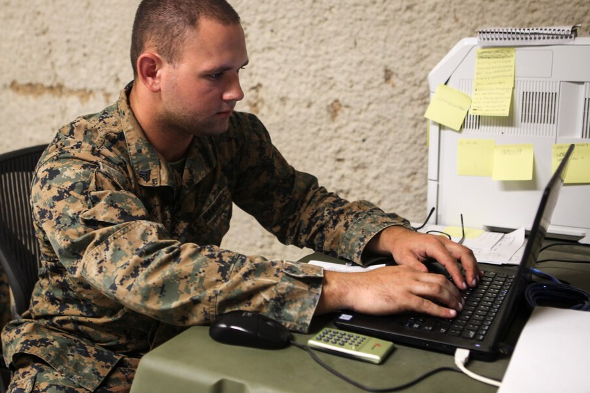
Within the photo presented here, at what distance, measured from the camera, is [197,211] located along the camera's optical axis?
1.34 metres

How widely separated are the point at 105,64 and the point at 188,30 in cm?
115

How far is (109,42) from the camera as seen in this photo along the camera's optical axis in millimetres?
2162

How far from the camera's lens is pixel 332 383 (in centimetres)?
76

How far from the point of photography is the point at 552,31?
4.16ft

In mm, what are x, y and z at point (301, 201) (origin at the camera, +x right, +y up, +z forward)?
(15, -11, 1444)

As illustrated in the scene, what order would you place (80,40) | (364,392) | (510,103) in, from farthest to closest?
(80,40) > (510,103) > (364,392)

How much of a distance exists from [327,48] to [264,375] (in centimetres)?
126

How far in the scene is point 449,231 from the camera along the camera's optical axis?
4.59 ft

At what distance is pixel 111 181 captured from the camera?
1.07 metres

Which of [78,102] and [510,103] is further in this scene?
[78,102]

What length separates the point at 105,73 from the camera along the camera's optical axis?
2.21 meters

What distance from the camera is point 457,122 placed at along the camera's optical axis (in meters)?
1.39

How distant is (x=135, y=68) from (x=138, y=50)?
37 millimetres

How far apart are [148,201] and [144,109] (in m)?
0.19

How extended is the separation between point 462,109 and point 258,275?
2.24ft

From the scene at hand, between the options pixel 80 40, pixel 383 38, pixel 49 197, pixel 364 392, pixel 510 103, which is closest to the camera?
pixel 364 392

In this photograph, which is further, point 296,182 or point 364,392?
point 296,182

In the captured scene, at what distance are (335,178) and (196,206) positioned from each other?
71 cm

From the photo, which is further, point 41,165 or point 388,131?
point 388,131

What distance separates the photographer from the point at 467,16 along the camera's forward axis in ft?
5.40

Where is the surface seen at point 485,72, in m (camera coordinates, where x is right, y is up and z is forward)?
(0.41, 0.27, 1.35)

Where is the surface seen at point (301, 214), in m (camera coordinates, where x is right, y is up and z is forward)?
(0.01, -0.04, 1.41)
